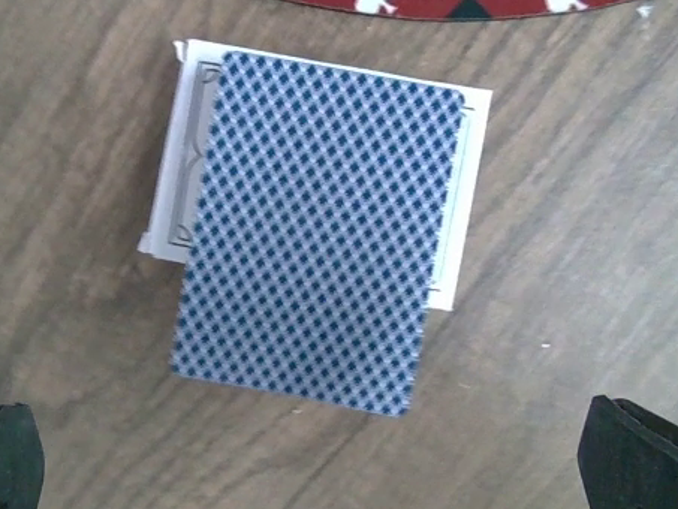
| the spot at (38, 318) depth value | 188 millimetres |
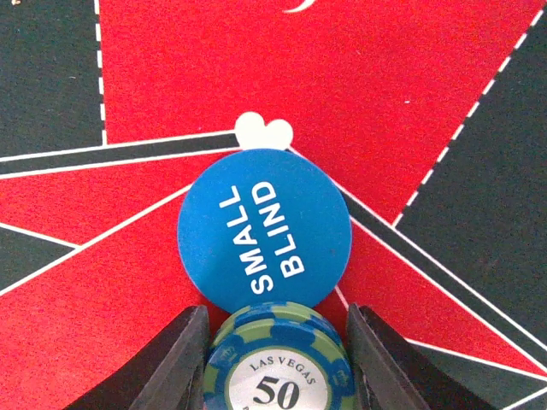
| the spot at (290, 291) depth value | 94 millimetres |
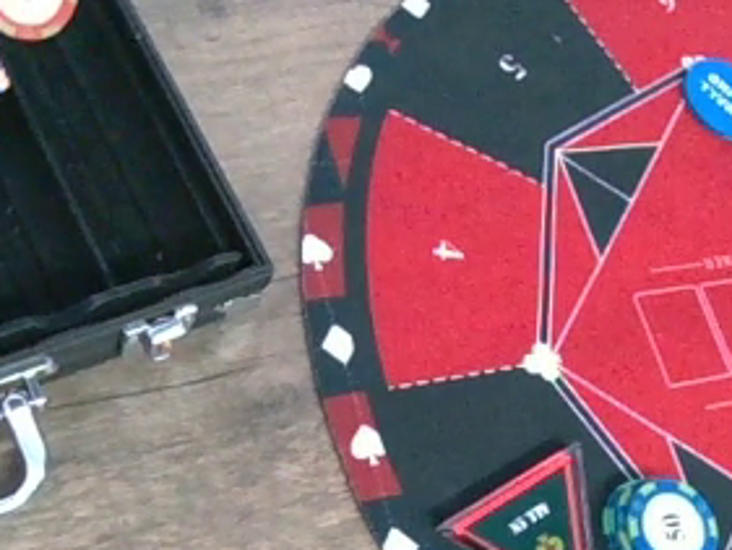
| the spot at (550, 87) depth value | 502 millimetres |
